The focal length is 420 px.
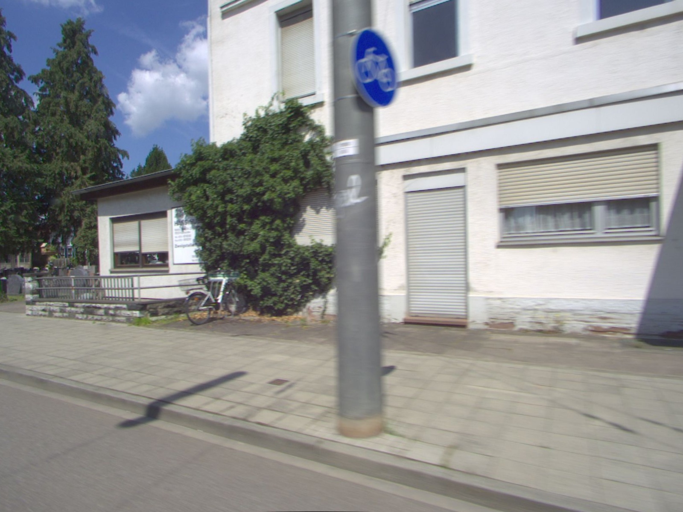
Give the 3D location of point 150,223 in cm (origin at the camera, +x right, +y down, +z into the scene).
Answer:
(-550, -89, 1176)

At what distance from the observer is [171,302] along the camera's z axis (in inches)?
371

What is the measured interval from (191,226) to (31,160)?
1942 centimetres

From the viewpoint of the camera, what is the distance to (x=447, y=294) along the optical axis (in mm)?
7807

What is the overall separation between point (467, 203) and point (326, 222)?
290 centimetres

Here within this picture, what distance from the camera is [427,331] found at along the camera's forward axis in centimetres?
745

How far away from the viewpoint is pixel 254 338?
24.0ft

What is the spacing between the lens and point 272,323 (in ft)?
28.1

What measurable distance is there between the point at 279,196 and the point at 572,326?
5.90 metres

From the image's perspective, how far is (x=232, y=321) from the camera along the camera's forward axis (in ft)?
29.0

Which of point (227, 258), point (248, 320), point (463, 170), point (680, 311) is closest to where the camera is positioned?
point (680, 311)

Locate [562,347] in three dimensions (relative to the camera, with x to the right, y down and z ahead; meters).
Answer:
(3.11, 1.25, 6.12)

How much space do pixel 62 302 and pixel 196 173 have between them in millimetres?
4827

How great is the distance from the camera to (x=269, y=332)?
7.78 m

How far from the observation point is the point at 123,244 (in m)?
12.3

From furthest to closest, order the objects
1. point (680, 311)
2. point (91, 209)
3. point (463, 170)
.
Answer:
1. point (91, 209)
2. point (463, 170)
3. point (680, 311)

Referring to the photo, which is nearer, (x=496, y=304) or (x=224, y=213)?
(x=496, y=304)

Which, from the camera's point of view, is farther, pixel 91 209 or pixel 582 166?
pixel 91 209

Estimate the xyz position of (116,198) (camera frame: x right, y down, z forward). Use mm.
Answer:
(-6829, -1694, 12332)

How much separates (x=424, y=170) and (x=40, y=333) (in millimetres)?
8300

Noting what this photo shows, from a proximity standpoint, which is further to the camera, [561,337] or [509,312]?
[509,312]

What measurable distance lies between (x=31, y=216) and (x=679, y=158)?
27789 millimetres

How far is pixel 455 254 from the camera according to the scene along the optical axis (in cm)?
774
